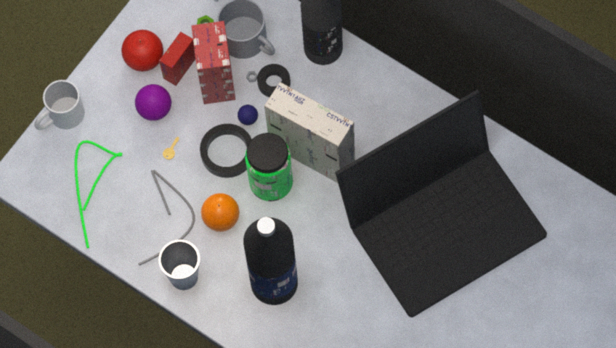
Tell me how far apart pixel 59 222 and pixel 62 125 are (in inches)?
7.53

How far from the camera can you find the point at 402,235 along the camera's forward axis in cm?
388.2

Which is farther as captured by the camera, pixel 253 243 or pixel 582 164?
pixel 582 164

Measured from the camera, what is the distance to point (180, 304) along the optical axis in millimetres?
3860

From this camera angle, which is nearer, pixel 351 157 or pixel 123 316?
pixel 351 157

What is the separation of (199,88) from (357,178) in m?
0.42

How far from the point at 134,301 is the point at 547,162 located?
1.28 metres

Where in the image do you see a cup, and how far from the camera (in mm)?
[180, 264], 3880 mm

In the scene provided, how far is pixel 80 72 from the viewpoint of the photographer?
4.04 meters

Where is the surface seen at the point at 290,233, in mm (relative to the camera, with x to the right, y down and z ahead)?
(-30, 105, 3652)

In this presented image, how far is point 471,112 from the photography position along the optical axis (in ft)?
12.54

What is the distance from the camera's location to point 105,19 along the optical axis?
510.6cm

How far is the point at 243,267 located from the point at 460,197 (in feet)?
1.40

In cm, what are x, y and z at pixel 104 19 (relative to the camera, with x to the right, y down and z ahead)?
(-49.7, -38.0, 510.6)

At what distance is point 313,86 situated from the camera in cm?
401.3

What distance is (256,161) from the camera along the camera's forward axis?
3794 millimetres

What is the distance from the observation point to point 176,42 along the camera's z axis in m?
3.96

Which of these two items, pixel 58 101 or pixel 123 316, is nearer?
pixel 58 101
